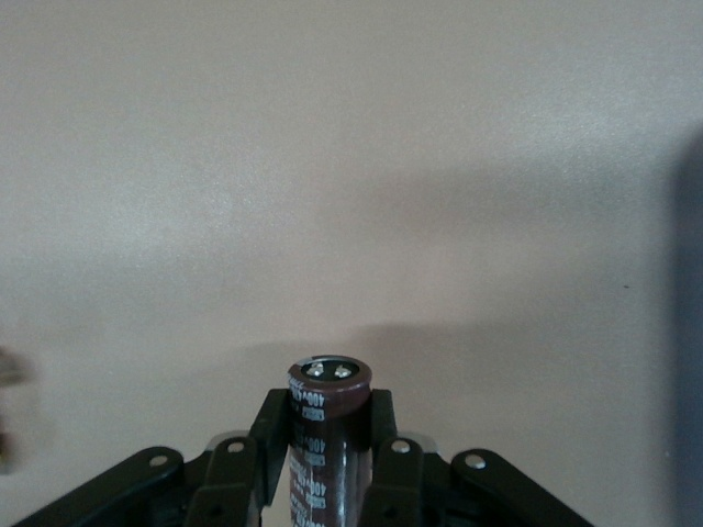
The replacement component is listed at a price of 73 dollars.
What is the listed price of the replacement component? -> The listed price is 73 dollars.
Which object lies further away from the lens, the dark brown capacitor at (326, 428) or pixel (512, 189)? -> pixel (512, 189)
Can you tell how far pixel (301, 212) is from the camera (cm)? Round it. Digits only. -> 21
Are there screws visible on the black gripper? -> Yes, there are.
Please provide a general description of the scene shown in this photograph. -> A black gripper at the bottom of the view holds a dark brown cylindrical capacitor with pale printed markings and two metal terminals on its top. Behind it is a plain, light grey surface with soft reflections and shadows. A dark bluish area runs along the right edge, and a blurred brownish object is partly visible at the left edge.
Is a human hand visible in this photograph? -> No, there is not.
